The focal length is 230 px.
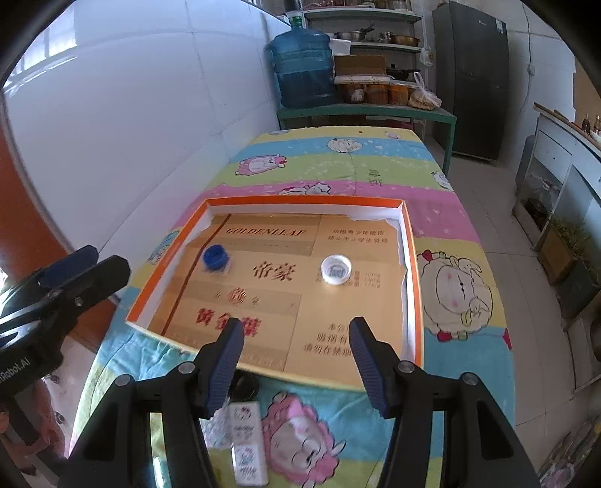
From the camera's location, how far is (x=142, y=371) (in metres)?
0.20

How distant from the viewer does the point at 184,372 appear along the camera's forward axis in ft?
0.23

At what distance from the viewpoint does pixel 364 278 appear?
0.779 feet

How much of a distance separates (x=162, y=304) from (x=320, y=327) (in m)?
0.20

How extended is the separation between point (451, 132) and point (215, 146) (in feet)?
3.22

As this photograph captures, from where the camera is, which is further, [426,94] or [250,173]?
[426,94]

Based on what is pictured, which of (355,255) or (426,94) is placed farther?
(426,94)

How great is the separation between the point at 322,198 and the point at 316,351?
20.0 cm

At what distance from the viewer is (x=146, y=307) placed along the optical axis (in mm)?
237

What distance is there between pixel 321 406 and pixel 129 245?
346mm

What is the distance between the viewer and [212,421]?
0.15m

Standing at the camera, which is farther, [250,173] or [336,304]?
[250,173]

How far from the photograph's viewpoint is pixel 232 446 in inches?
5.52

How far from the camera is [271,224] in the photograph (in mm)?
327

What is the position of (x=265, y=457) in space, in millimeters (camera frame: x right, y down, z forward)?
(-28, 159, 137)

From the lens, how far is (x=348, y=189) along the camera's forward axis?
36.5 centimetres

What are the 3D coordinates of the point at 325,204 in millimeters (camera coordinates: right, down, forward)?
(37, -81, 309)

